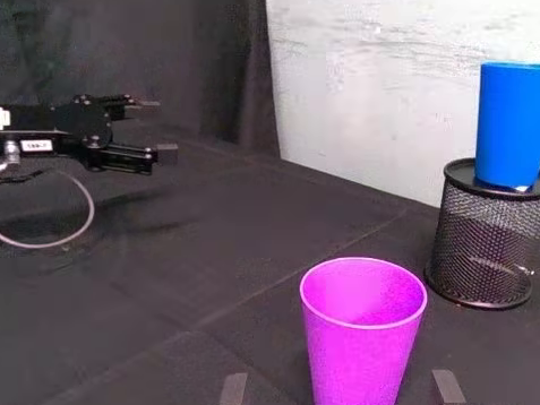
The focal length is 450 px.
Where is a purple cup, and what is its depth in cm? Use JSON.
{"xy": [365, 304], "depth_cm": 26.2}
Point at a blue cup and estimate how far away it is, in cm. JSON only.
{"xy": [523, 97], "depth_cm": 29.1}
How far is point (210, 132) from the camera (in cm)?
96.6
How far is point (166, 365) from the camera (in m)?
0.286
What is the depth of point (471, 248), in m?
0.336
